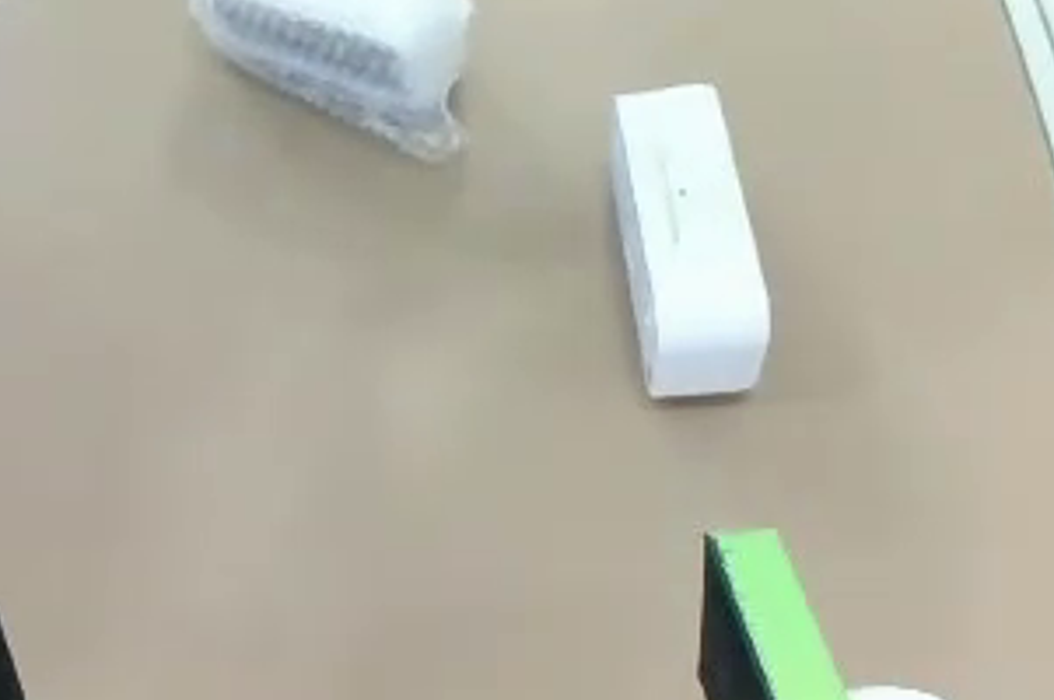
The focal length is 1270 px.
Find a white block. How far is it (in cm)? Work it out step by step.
Position in the image: (684, 222)
Opposite edges: (665, 93), (715, 393)
Span in pixels = √((715 - 665)² + (393 - 93)²) = 304 px
Physical span ≈ 13.7 cm
Distance = focal length · physical span / span in pixels = 1270 · 13.7 / 304 = 57.2 cm
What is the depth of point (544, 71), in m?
0.67
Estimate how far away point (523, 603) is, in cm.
51.2
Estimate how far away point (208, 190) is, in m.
0.65
